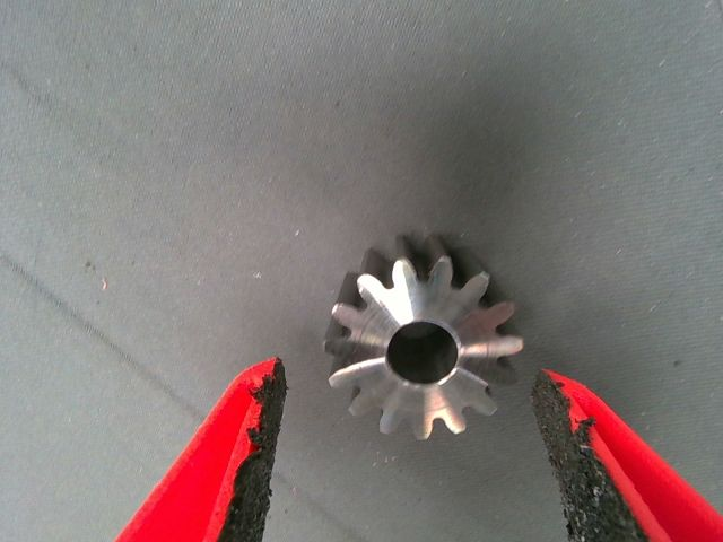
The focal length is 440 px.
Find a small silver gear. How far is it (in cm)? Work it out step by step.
Pixel: (392, 343)
Edges: (347, 387), (507, 303)
Size in pixels = sqrt((507 - 347)^2 + (387 - 303)^2) = 181 px
Real size: about 3.9 cm
Depth = focal length * real size / size in pixels = 440 * 3.9 / 181 = 9.5 cm
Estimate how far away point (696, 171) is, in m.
0.103
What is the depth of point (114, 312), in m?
0.120
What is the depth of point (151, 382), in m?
0.125
